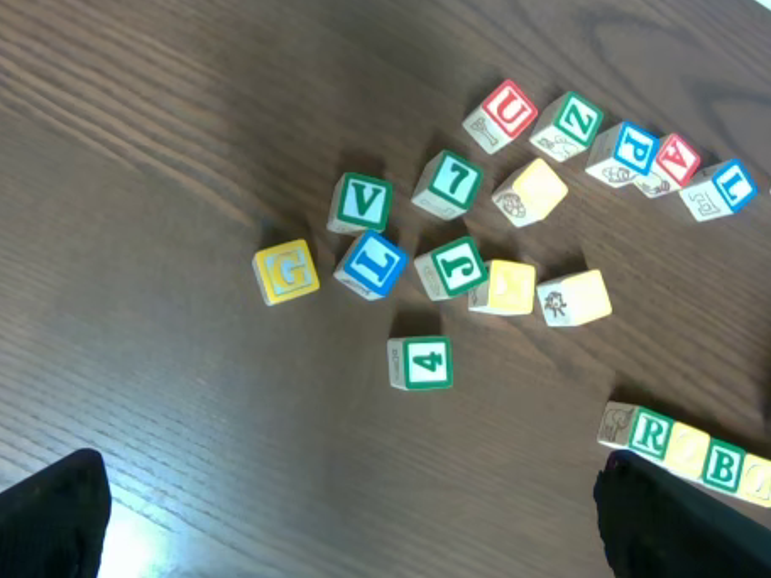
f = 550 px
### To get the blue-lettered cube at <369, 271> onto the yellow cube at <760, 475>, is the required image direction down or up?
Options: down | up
down

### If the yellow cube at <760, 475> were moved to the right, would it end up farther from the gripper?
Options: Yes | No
Yes

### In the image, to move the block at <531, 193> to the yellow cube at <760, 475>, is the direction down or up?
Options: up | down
down

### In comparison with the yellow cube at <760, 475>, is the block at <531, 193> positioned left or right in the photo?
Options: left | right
left

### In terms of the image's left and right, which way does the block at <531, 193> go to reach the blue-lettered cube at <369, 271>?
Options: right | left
left

